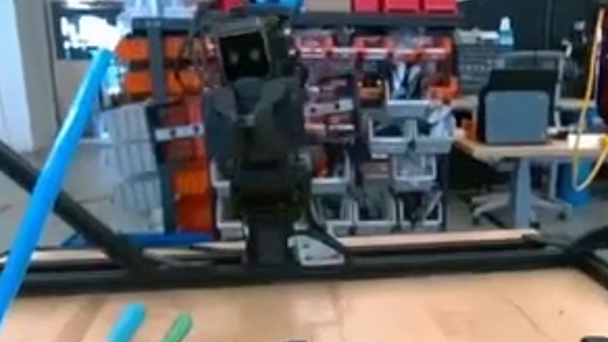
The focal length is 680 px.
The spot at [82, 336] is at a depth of 626 millimeters.
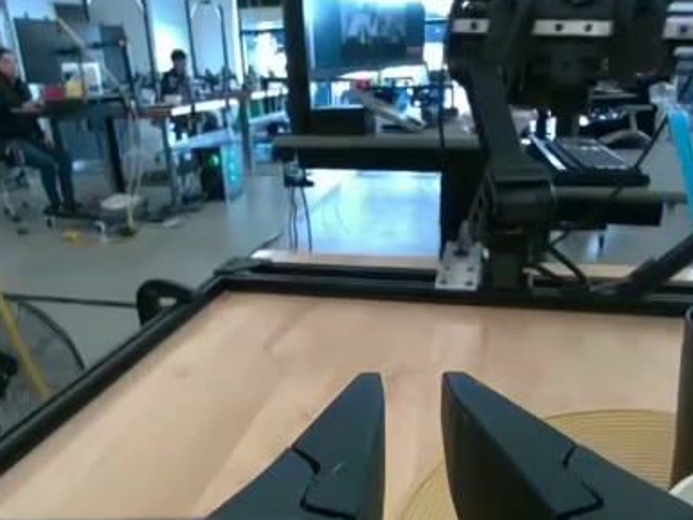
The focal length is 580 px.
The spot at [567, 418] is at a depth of 465 millimeters.
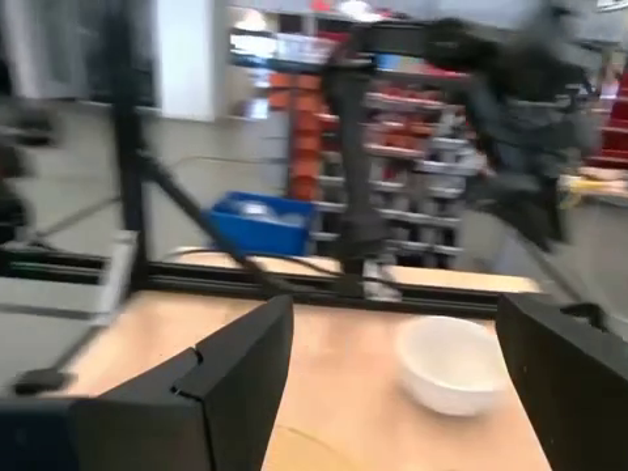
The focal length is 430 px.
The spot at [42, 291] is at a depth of 2289 millimeters.
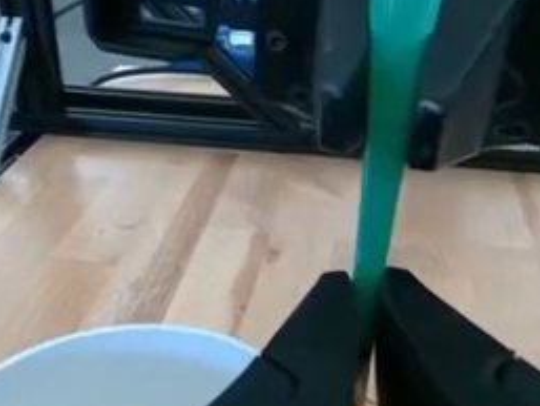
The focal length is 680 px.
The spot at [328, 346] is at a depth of 77 millimeters.
